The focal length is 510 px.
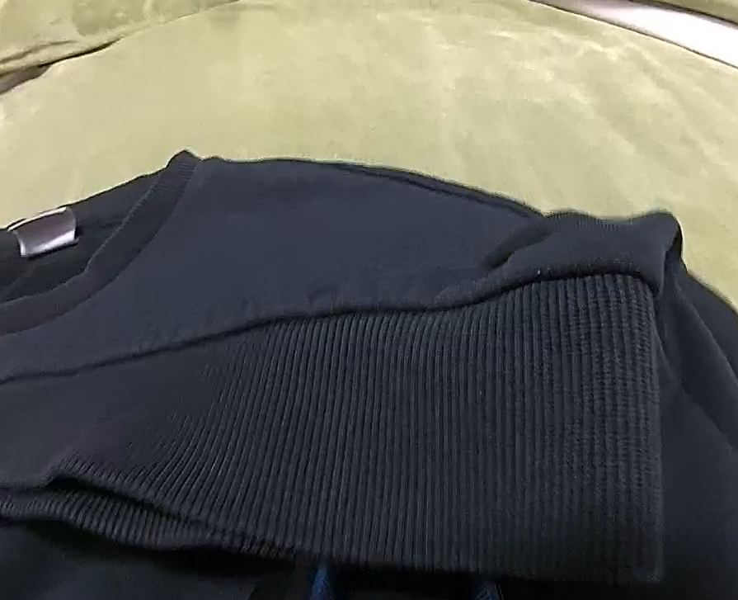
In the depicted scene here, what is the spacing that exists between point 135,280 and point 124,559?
4.50 inches

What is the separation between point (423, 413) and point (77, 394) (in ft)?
0.355

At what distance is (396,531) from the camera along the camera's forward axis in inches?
3.81

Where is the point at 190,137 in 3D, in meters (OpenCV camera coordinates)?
(-0.105, -0.100, 0.280)

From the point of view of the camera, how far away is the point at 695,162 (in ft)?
0.737

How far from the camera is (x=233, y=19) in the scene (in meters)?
0.416

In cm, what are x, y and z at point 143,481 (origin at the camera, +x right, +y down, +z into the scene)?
(-5.8, 4.3, 11.4)

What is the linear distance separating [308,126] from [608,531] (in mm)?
248

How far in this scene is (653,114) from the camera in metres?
0.257

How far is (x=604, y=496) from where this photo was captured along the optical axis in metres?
0.084

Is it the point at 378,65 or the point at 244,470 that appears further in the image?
the point at 378,65

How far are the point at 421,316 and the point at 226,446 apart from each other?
0.059 m

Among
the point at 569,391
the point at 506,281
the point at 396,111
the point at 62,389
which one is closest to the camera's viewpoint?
the point at 569,391

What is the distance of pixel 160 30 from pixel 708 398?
0.540 m

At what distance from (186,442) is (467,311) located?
78mm

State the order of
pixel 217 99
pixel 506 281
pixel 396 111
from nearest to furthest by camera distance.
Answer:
pixel 506 281, pixel 396 111, pixel 217 99

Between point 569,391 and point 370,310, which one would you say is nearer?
point 569,391

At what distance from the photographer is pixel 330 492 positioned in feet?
0.350

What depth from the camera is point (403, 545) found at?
0.095 metres

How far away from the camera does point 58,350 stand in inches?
6.27

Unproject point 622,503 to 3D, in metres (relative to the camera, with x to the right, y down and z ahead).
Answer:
(0.048, 0.037, 0.082)

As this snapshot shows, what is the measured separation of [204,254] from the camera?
0.192m

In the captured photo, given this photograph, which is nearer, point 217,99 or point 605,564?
point 605,564
